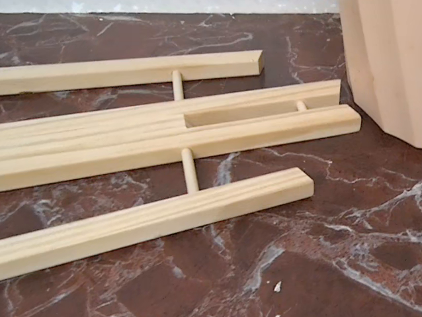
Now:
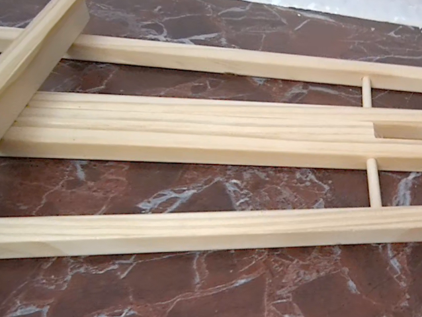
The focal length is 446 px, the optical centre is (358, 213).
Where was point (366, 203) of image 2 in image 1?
[183, 192]
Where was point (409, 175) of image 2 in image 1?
[228, 157]
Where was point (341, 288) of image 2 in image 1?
[167, 276]
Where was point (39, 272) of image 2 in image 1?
out of view
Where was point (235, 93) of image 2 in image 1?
[34, 112]
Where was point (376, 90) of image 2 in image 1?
[188, 82]
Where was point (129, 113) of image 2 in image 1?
out of view
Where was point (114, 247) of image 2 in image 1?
out of view
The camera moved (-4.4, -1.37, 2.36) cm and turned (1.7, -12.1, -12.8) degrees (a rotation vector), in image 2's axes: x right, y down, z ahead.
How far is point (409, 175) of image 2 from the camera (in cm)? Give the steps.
Match in image 1: (228, 157)
Lens distortion: small
With the camera's turn undone = (228, 157) rotated by (-1.7, 12.1, 12.8) degrees = (339, 156)
Disparity in x = 339 − 409 = -70 px
Pixels from centre = 339 − 358 = -19 px
Depth = (focal length × move right − pixels from centre × move ahead) ÷ disparity = (446 × (-4.4) − (-19) × 2.36) ÷ (-70) = (-1962.4 − (-44.84)) ÷ (-70) = -1917.56 ÷ (-70) = 27.4 cm
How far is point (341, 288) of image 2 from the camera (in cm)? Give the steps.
Match in image 1: (167, 276)
Lens distortion: small, but non-square pixels can throw off triangulation
Depth ≈ 21.4 cm
